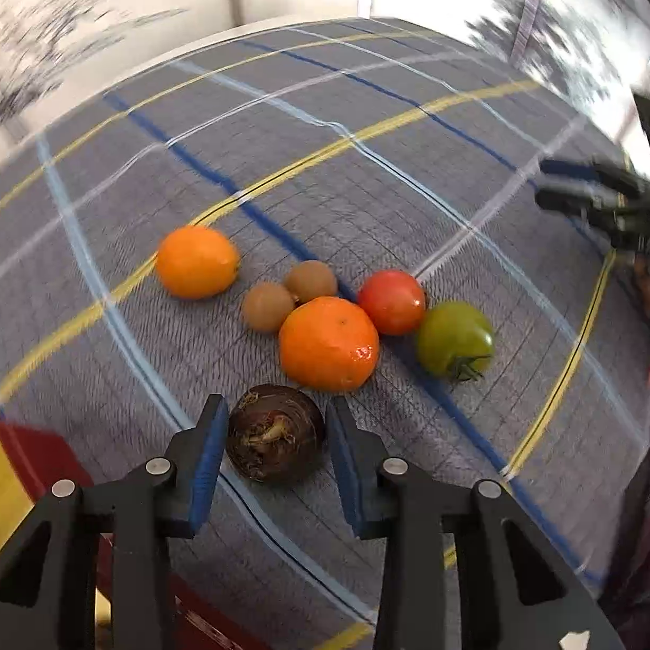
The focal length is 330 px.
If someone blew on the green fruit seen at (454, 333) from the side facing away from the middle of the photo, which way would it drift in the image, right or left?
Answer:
Left
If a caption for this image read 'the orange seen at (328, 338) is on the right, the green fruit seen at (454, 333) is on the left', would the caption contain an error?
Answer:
Yes
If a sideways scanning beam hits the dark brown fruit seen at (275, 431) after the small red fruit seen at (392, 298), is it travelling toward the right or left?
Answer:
Left
